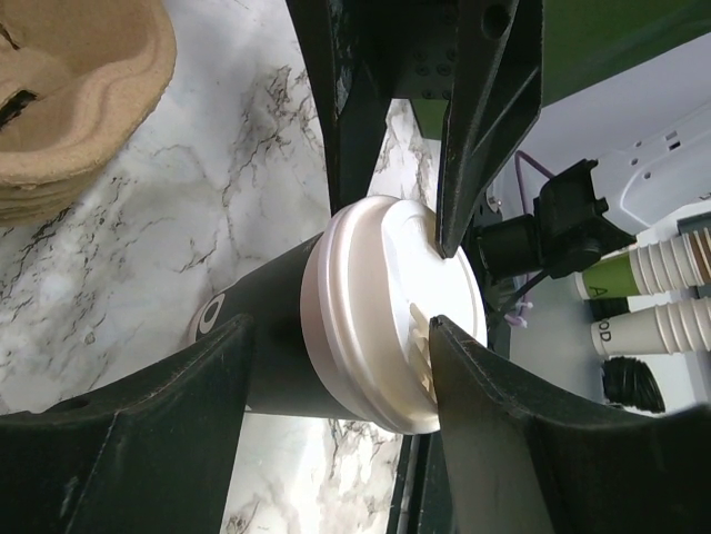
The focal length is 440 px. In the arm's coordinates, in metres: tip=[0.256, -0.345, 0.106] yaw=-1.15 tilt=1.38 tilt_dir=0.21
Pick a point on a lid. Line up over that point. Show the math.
Lid: pixel (386, 280)
Where the gripper would land: (339, 327)
Offset right in the image ≈ -0.005 m (measured in the arm's xy plane; from this camera angle, the point appears right of the landing spot)
Offset up in the image ≈ 0.009 m
Image right, in the arm's axes = (cos(yaw), sin(yaw)) = (cos(-1.15), sin(-1.15)) = (0.408, -0.913)
Image up, in the arm's axes = (-sin(yaw), cos(yaw)) = (0.913, 0.408)
Move = offset right · image right + offset up · image up = -0.005 · (0.408, -0.913) + 0.009 · (0.913, 0.408) = (0.006, 0.008) m
New position = tip + move = (0.256, -0.345) + (0.006, 0.008) = (0.262, -0.337) m
Length of the move = √(0.006² + 0.008²) = 0.010 m
Lined up before the move (within 0.02 m)? 0.010 < 0.02, so yes
